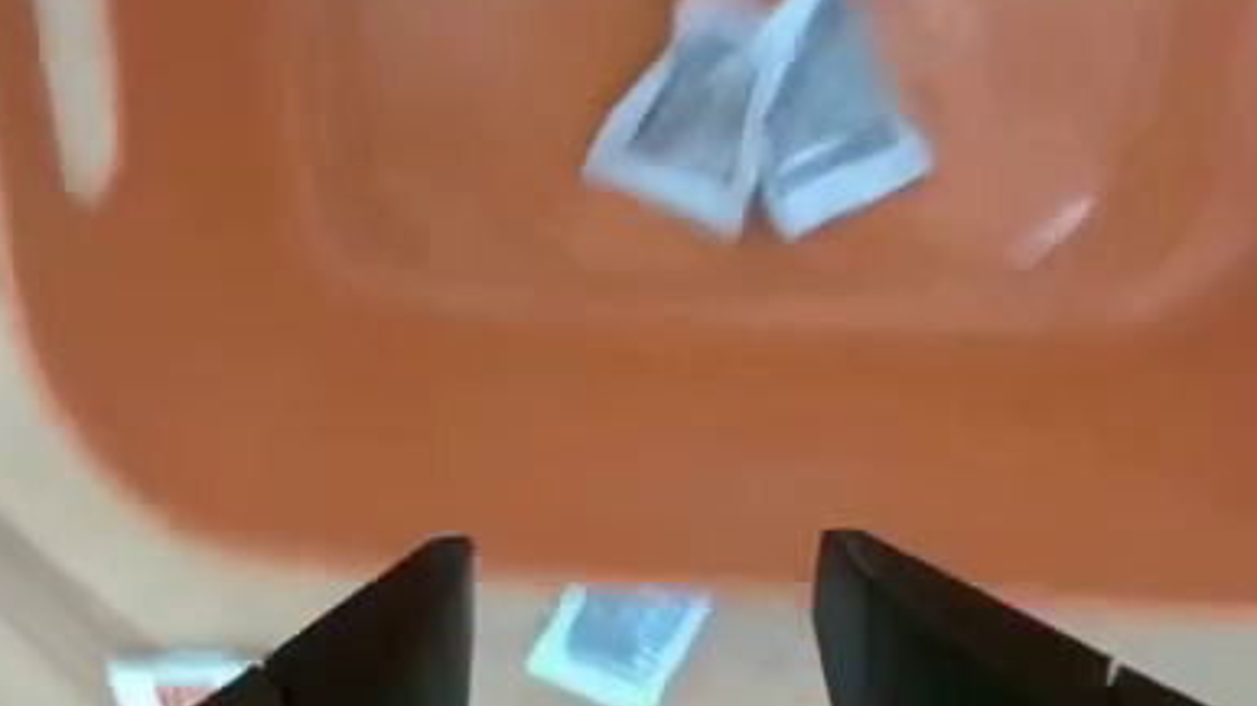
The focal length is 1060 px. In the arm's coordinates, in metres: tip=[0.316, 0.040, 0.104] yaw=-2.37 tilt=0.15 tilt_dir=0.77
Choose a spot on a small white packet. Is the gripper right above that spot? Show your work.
Small white packet: pixel (617, 642)
Going straight down, the gripper lands at: (674, 304)
Error right in the image ~ -0.008 m
Error up in the image ~ -0.080 m
Image right, in the arm's axes = (cos(yaw), sin(yaw)) = (cos(-2.37), sin(-2.37)) = (-0.717, -0.697)
Image up, in the arm's axes = (-sin(yaw), cos(yaw)) = (0.697, -0.717)
Move = error right * image right + error up * image up = -0.008 * (-0.717, -0.697) + (-0.080) * (0.697, -0.717) = (-0.050, 0.063) m
New position = tip + move = (0.316, 0.040) + (-0.050, 0.063) = (0.266, 0.103) m
Distance to move = sqrt((-0.050)**2 + 0.063**2) = 0.080 m
Lined up (within 0.02 m)? 0.080 >= 0.02, so no
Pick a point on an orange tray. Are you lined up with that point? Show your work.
Orange tray: pixel (1167, 366)
Going straight down, the gripper lands at: (674, 304)
Error right in the image ~ 0.088 m
Error up in the image ~ -0.004 m
Image right, in the arm's axes = (cos(yaw), sin(yaw)) = (cos(-2.37), sin(-2.37)) = (-0.717, -0.697)
Image up, in the arm's axes = (-sin(yaw), cos(yaw)) = (0.697, -0.717)
Move = error right * image right + error up * image up = 0.088 * (-0.717, -0.697) + (-0.004) * (0.697, -0.717) = (-0.066, -0.058) m
New position = tip + move = (0.316, 0.040) + (-0.066, -0.058) = (0.250, -0.018) m
Distance to move = sqrt((-0.066)**2 + (-0.058)**2) = 0.088 m
Lined up (within 0.02 m)? 0.088 >= 0.02, so no
